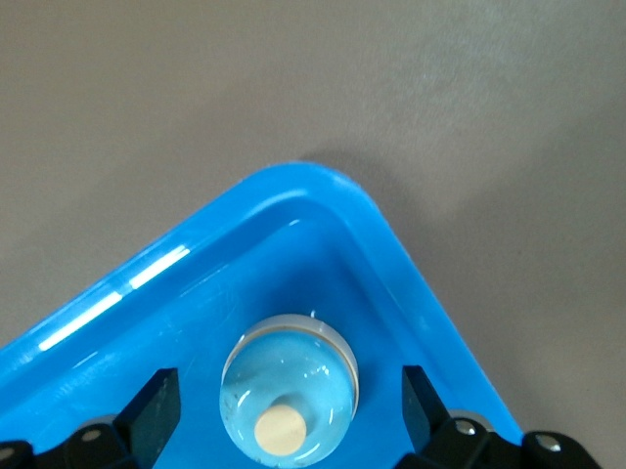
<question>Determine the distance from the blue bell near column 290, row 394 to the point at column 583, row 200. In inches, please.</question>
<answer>~6.1 in</answer>
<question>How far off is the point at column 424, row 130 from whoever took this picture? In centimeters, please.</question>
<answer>Roughly 17.2 cm from the viewpoint.</answer>
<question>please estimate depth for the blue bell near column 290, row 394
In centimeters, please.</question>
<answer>Around 15.2 cm.</answer>
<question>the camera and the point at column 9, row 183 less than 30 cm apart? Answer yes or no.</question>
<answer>Yes</answer>
